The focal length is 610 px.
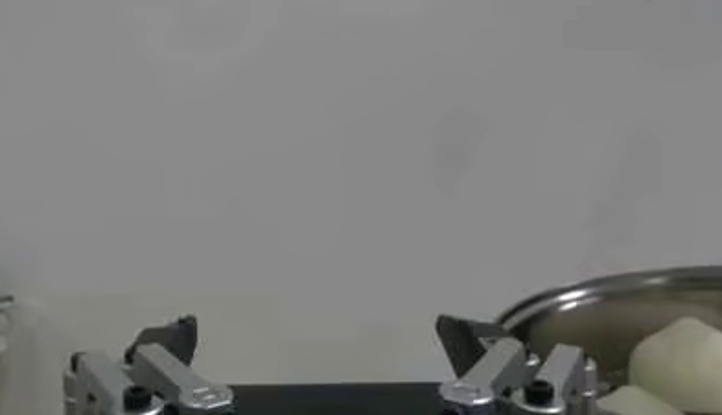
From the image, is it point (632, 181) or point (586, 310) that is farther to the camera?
point (632, 181)

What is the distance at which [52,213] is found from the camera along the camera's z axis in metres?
0.650

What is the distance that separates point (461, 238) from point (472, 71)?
180mm

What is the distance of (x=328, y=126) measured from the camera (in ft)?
2.165

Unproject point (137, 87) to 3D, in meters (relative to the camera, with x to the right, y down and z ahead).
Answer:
(-0.250, -0.133, 0.646)

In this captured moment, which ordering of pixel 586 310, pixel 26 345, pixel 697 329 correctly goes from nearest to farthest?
1. pixel 697 329
2. pixel 586 310
3. pixel 26 345

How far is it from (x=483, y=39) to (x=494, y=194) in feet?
0.545

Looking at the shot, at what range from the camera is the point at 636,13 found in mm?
669

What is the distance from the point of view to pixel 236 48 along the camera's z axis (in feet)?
2.129

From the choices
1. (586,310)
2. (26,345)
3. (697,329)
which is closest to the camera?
(697,329)

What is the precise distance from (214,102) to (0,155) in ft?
0.836

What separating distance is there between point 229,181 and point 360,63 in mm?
192

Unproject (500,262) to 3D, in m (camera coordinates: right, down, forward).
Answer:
(0.147, 0.059, 0.679)

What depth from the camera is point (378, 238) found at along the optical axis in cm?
67.1

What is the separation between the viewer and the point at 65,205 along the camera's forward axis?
650mm

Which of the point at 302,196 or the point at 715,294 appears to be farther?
the point at 302,196

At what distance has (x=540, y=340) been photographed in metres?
0.452

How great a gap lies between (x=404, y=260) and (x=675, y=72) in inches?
13.65

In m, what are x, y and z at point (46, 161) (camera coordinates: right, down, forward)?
(-0.356, -0.051, 0.646)

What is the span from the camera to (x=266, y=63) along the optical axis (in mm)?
652

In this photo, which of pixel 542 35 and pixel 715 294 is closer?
pixel 715 294

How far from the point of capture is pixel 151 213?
0.656 meters

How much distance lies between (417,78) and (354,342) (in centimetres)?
29.5
